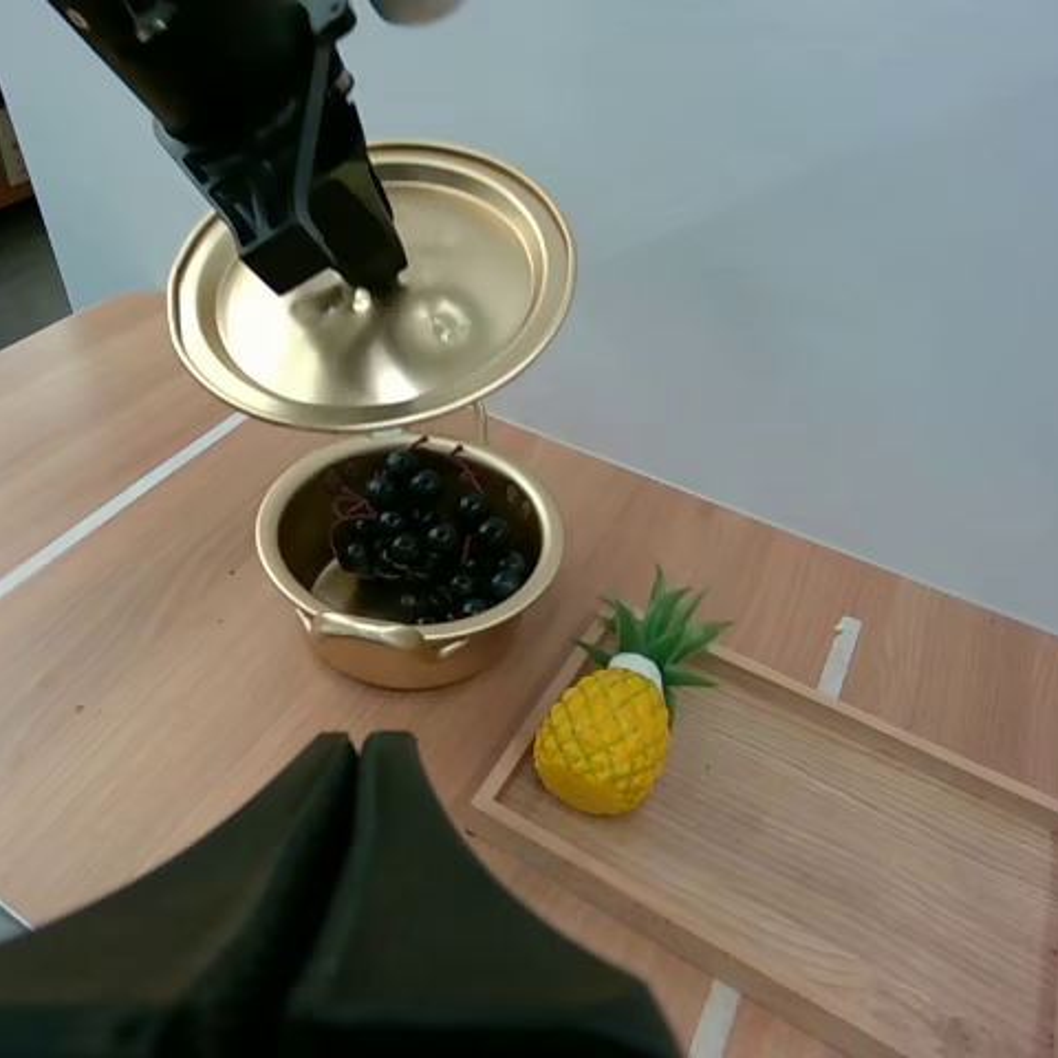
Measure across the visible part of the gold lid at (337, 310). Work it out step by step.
Real size ≈ 17.2 cm
Opposite edges: (192, 373), (560, 214)
Apparent size = sqrt((560 - 192)^2 + (373 - 214)^2) = 401 px
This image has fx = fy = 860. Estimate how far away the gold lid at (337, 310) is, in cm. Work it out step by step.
Distance = focal length * real size / apparent size = 860 * 17.2 / 401 = 36.9 cm
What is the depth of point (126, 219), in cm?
74.3
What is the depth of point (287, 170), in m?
0.257
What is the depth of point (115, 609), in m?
0.502
